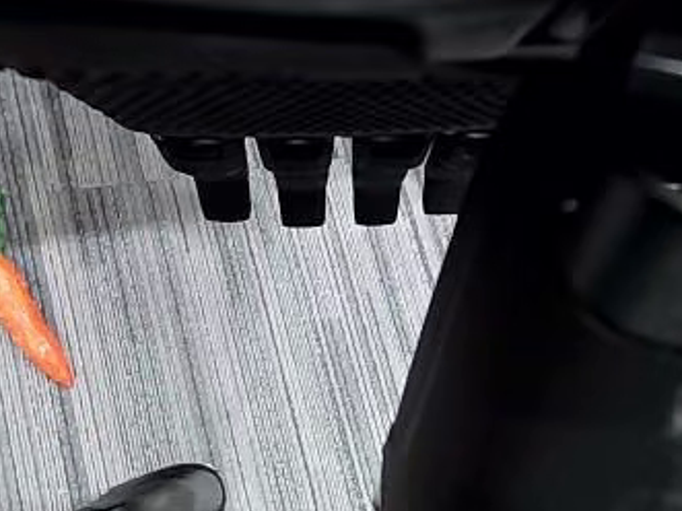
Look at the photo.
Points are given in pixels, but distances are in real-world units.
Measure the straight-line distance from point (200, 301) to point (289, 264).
0.100 metres
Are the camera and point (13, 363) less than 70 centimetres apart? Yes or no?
Yes
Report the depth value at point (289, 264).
0.658 metres
